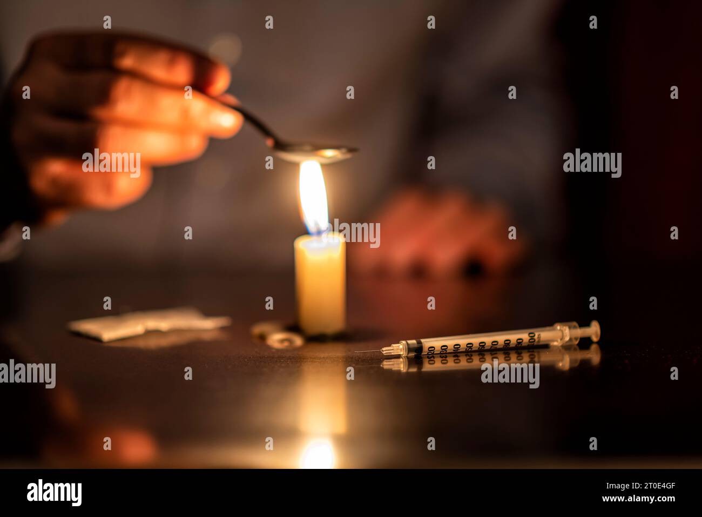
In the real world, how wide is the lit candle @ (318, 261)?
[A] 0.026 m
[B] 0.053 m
[A] 0.026 m

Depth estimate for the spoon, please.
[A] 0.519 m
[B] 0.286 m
[A] 0.519 m

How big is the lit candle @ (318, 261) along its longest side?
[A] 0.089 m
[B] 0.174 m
[A] 0.089 m

